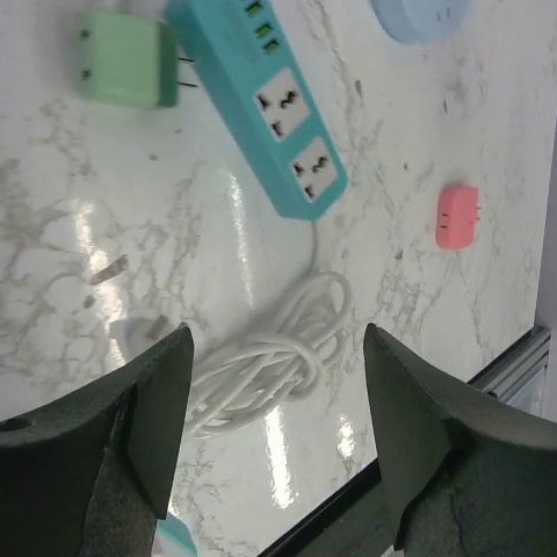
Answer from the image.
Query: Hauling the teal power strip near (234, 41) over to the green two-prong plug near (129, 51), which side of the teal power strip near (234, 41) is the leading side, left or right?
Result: Left.
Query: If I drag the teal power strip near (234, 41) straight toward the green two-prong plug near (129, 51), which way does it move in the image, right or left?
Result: Left.
